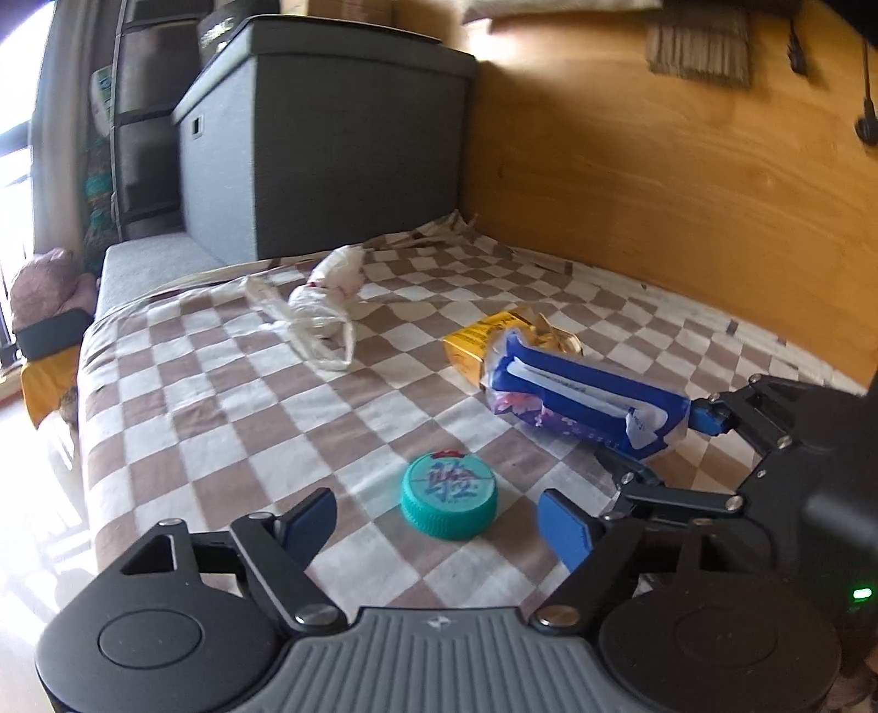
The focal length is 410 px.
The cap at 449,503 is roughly 4.7 cm across.
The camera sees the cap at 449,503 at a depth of 18.6 cm.
